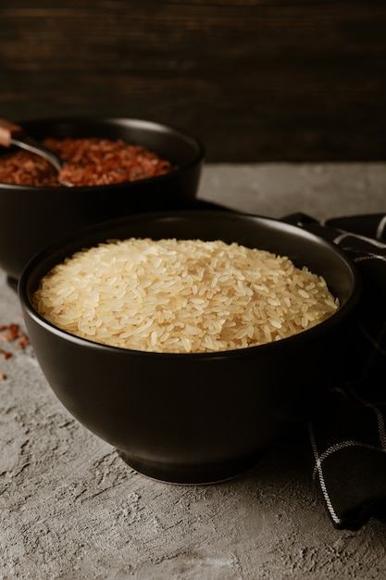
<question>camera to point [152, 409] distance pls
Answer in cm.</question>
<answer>About 46.3 centimetres.</answer>
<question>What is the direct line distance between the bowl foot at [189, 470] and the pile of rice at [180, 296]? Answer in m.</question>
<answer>About 0.071 metres.</answer>
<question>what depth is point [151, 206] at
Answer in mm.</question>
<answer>About 634 millimetres.</answer>
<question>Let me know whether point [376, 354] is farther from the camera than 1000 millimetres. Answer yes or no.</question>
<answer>No.</answer>
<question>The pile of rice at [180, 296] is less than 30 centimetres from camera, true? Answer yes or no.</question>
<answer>No.</answer>
